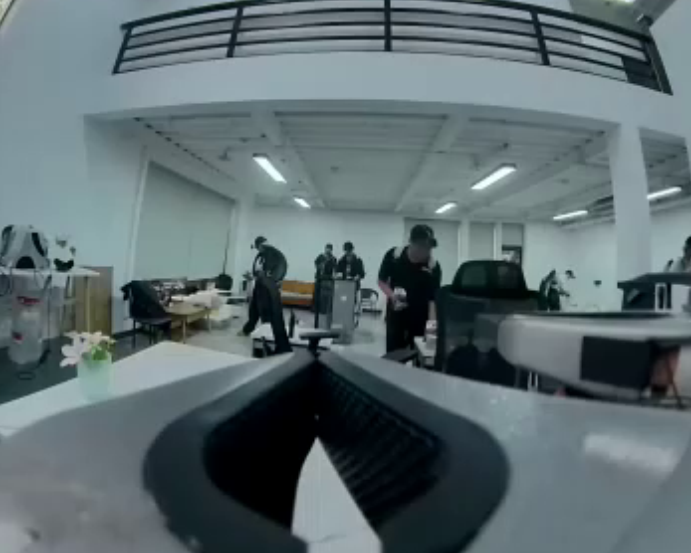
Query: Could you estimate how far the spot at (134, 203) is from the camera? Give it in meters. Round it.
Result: Looks like 3.1 m.
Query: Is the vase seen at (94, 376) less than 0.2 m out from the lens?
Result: no
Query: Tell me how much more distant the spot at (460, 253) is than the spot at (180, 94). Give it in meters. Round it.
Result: Close to 3.1 m.
